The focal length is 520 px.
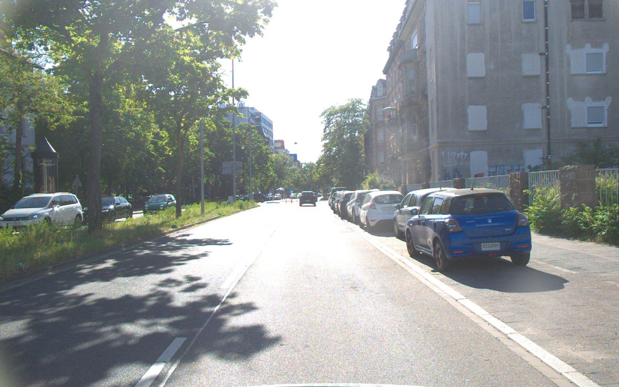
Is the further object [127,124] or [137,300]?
[127,124]

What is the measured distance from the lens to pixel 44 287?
824 centimetres

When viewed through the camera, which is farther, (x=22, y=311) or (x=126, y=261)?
(x=126, y=261)

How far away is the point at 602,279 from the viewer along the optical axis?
8.11 metres

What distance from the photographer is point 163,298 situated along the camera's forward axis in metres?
7.31

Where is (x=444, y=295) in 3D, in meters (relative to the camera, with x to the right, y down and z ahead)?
(1.90, 1.47, 7.61)

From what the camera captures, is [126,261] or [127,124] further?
[127,124]

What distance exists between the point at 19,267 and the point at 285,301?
5.17 metres

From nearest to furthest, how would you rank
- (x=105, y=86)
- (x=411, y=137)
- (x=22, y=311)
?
(x=22, y=311)
(x=105, y=86)
(x=411, y=137)

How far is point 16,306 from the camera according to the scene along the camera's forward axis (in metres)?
6.91

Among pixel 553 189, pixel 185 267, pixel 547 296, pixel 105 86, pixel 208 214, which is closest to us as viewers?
pixel 547 296

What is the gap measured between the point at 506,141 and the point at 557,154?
3.92 m

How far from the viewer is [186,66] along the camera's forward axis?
720 inches

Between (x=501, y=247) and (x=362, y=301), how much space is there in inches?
142

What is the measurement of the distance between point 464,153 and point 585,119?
8.96m

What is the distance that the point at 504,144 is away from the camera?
3750cm

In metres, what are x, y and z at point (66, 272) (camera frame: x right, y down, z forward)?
(-4.65, 1.46, 9.75)

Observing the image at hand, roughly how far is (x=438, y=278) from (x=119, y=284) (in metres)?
5.39

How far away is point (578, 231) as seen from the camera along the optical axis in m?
13.8

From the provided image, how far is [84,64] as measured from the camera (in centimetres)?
1434

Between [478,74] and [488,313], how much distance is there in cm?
3382

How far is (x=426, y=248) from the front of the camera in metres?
11.4

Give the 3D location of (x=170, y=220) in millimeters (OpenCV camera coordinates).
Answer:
(-6177, 1243, 22261)
